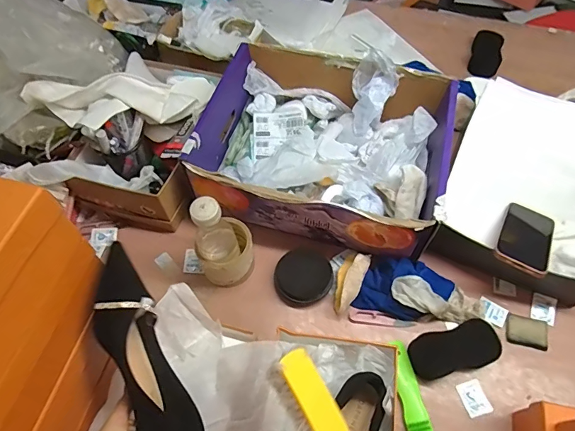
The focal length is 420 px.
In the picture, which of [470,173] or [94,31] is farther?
[94,31]

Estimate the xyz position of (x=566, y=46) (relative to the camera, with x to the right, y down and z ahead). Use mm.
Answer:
(678, -411, 1016)

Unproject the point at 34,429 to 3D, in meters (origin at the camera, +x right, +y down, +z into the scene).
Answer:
(-0.260, 0.220, 0.429)

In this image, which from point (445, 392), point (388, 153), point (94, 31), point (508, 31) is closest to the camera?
point (445, 392)

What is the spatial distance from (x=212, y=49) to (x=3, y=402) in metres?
0.74

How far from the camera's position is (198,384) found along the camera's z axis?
570 millimetres

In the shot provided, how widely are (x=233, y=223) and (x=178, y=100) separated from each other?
0.28 metres

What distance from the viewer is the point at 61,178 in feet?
2.27

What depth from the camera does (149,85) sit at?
755mm

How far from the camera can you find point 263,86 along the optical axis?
0.84m

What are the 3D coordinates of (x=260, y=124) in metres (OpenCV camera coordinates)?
(-0.052, -0.178, 0.816)

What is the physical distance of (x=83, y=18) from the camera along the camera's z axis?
806 millimetres

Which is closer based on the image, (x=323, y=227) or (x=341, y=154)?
(x=323, y=227)

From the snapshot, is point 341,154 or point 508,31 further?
point 508,31

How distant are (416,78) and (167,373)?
633 millimetres

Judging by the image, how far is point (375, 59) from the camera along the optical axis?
2.408ft

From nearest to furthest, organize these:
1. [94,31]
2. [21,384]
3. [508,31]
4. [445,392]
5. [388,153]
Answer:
[21,384]
[445,392]
[388,153]
[94,31]
[508,31]

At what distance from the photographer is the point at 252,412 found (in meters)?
0.52

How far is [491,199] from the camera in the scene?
709 mm

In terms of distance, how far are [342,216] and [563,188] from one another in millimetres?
382

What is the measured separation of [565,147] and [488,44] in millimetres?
368

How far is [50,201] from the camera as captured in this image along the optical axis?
0.38 metres

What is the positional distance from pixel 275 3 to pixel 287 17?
0.224 feet
